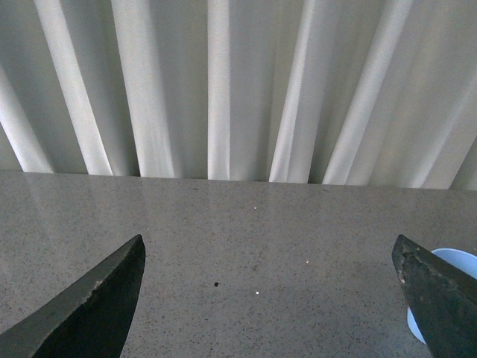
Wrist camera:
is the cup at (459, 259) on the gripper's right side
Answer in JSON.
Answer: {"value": true}
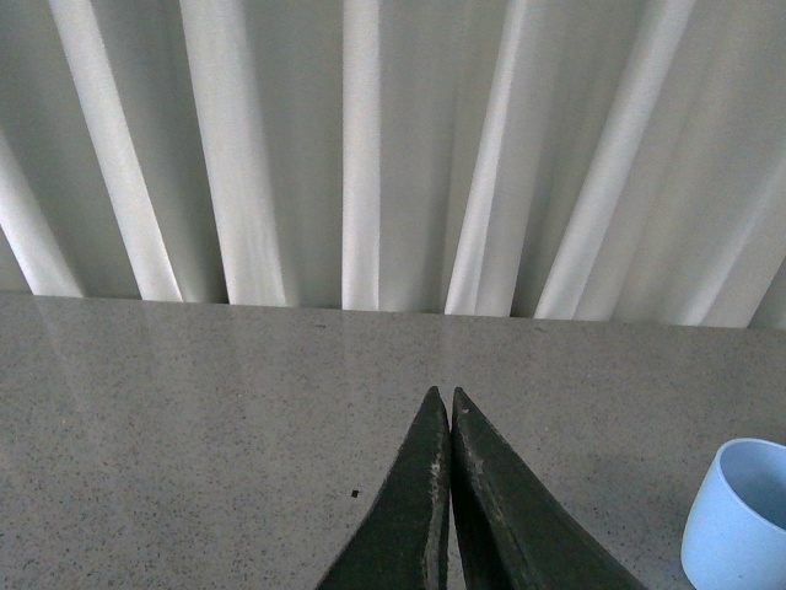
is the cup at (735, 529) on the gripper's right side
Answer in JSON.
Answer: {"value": true}
